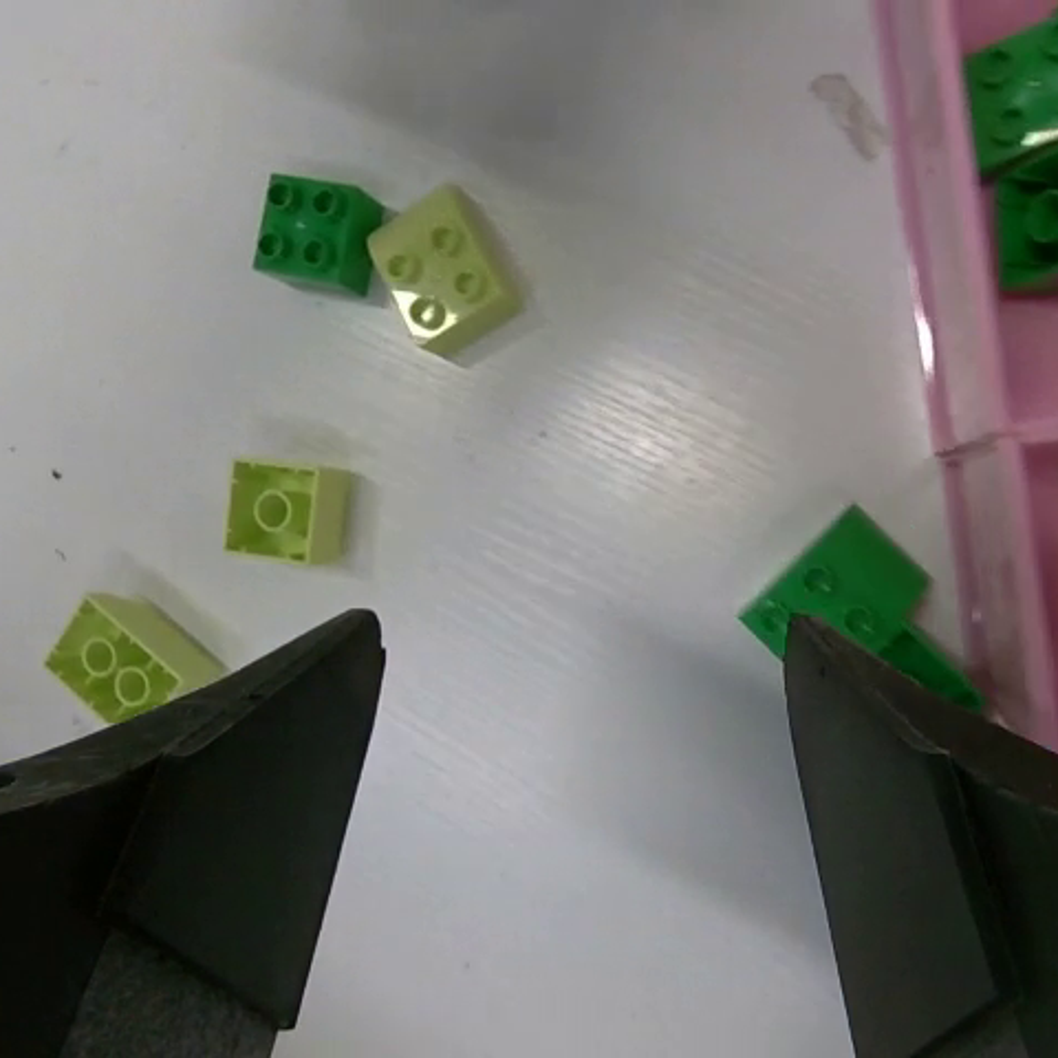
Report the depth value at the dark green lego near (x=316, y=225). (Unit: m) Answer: Estimated at 0.273 meters.
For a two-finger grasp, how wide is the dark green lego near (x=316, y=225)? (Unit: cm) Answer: That'd be about 3.4 centimeters.
